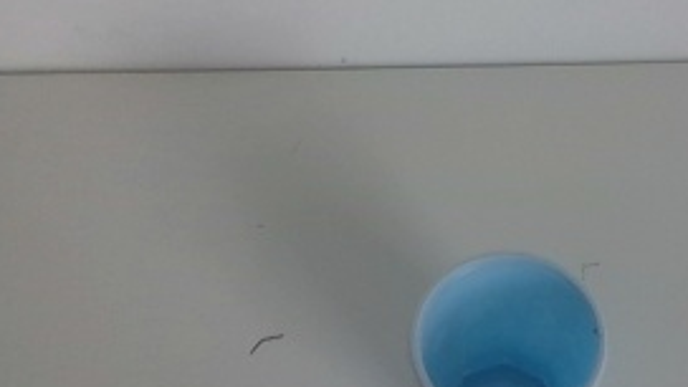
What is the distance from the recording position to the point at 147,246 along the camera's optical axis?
54.0cm

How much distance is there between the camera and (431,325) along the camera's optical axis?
41.6 centimetres

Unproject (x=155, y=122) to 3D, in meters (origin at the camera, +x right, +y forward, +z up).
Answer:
(-0.092, 0.580, 0.035)

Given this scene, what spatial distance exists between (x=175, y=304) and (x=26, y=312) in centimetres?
6.6

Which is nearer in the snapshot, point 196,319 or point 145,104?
point 196,319

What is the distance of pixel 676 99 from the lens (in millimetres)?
552

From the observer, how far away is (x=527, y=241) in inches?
20.36

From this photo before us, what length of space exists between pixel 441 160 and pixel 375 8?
0.254 ft

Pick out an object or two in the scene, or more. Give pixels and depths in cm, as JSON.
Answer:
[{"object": "cup", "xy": [512, 365], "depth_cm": 47.8}]

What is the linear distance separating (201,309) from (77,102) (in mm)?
140

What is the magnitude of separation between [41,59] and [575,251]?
280 mm

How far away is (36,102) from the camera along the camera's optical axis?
595 millimetres

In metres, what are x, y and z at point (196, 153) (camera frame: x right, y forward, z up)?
(-0.071, 0.567, 0.019)

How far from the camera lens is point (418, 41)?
56.1 centimetres

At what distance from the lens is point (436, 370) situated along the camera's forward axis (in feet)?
1.432

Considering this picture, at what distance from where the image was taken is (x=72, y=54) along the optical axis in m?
0.587

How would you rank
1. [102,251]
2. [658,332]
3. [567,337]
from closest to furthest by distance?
1. [567,337]
2. [658,332]
3. [102,251]

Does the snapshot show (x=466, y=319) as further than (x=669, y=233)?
No
